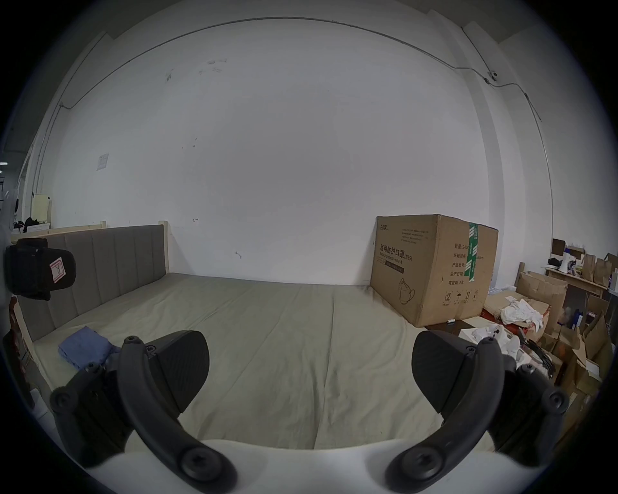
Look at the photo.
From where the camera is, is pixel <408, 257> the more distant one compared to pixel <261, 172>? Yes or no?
no

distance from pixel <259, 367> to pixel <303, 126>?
132.8 cm

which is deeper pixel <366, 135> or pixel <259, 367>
pixel <366, 135>

